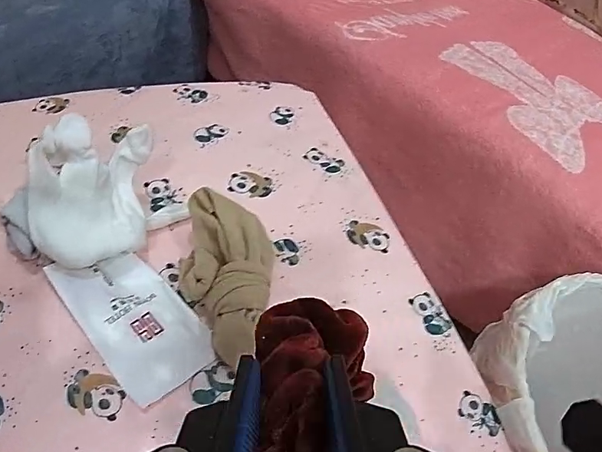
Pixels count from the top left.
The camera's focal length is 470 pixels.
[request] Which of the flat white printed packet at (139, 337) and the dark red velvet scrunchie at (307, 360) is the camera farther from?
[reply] I'd go with the flat white printed packet.
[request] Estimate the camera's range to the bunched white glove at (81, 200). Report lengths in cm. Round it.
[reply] 26 centimetres from the camera.
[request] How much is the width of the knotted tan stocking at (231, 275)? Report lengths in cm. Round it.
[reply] 6 centimetres wide.
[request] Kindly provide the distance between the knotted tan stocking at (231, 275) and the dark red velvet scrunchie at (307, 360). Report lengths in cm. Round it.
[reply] Around 15 centimetres, point to point.
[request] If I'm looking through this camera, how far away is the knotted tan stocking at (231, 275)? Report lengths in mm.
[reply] I'd estimate 268 millimetres.
